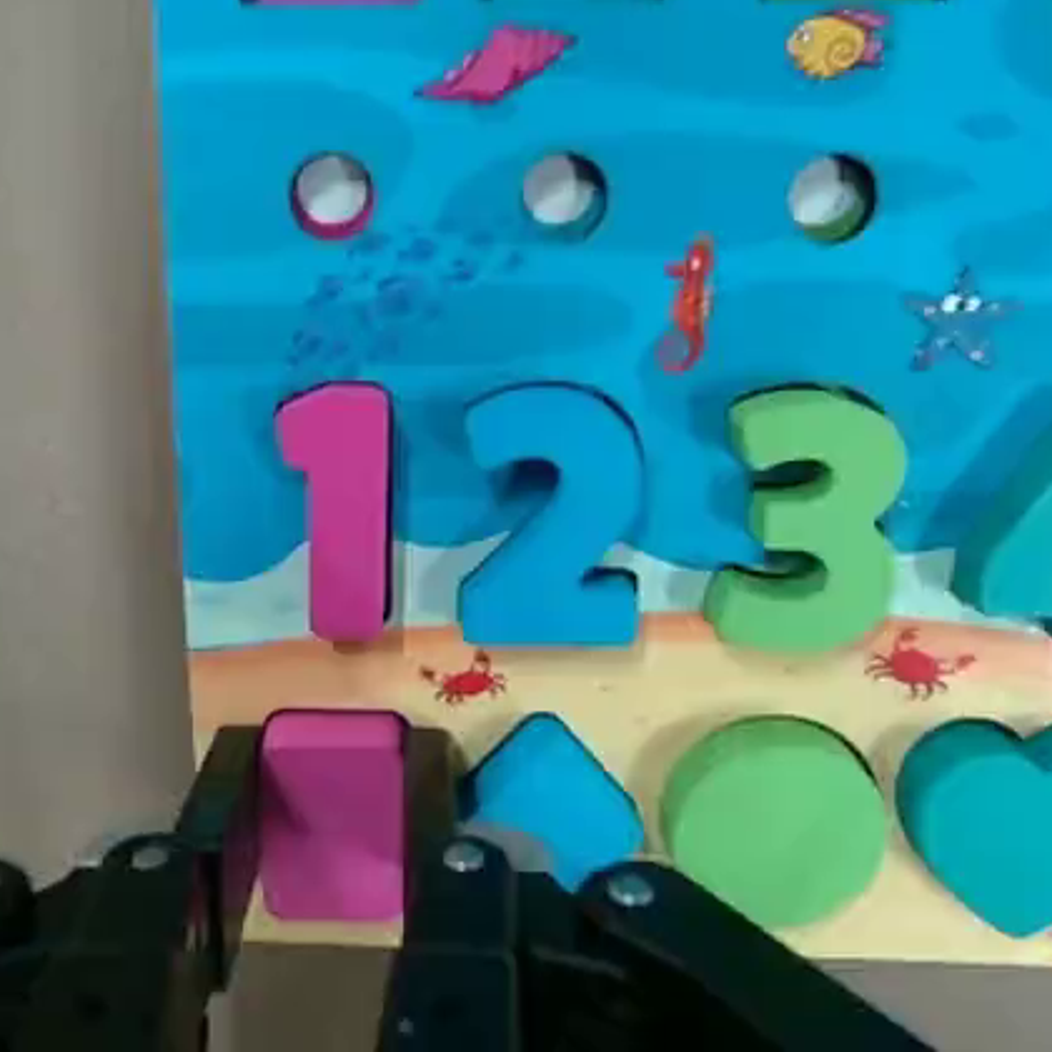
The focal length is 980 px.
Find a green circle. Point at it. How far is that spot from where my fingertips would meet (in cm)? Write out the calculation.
Where the fingertips would meet: at (336, 780), depth: about 15.6 cm
Green circle: at (775, 820), depth: about 15.1 cm
Forward = object depth - fingertip depth = 15.1 - 15.6 = -0.5 cm
Right of the fingertips: about 6.9 cm
Down from the fingertips: about 0.5 cm
Total distance = sqrt(forward^2 + right^2 + down^2) = sqrt((-0.5)^2 + 6.9^2 + 0.5^2) = 6.9 cm
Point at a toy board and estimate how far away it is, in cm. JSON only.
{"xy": [675, 269], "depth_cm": 13.8}
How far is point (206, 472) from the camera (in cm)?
14.8
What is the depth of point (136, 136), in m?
0.144
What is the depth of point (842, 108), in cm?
13.2
